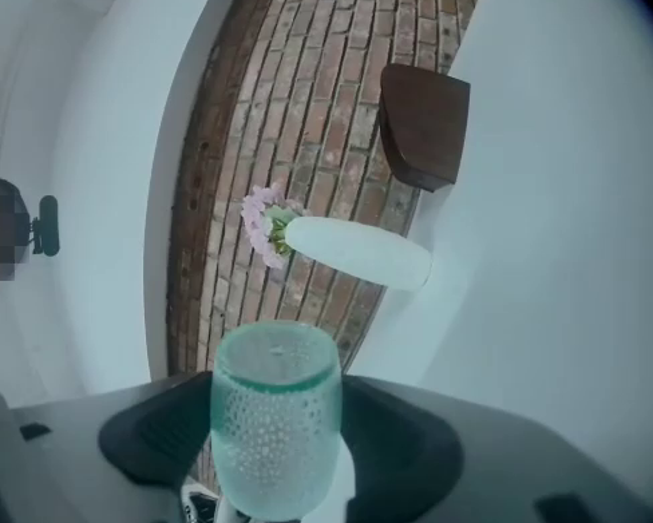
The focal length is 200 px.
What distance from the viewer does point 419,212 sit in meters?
0.41

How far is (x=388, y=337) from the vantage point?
32.7 cm

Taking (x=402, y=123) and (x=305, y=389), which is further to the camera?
(x=402, y=123)

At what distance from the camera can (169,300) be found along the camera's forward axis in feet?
2.07

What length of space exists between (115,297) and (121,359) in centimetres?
37.0

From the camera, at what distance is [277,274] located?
53.0cm

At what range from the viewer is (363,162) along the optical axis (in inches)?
17.83

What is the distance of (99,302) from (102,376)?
2.592 ft

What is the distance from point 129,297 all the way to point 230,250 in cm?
43.3

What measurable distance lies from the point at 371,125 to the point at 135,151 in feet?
2.18

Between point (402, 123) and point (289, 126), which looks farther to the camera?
point (289, 126)

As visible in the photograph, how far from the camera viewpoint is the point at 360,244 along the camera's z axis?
26.9 centimetres

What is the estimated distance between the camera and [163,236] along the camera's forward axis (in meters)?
0.52

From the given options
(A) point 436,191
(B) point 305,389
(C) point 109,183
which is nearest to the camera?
(B) point 305,389

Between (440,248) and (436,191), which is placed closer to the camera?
(440,248)

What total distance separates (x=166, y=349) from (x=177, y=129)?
32.86 inches

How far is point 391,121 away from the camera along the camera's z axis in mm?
243

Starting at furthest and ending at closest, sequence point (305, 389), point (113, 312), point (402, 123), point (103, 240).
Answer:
1. point (113, 312)
2. point (103, 240)
3. point (402, 123)
4. point (305, 389)

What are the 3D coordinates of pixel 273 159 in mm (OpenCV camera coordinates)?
(-128, -267, 488)

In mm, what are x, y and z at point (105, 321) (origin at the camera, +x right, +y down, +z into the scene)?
(-1003, 263, 559)

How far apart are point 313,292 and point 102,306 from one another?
0.96 m

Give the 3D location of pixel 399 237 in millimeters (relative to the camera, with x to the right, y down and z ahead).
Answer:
(99, -33, 275)

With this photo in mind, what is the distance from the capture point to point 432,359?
6.70 inches
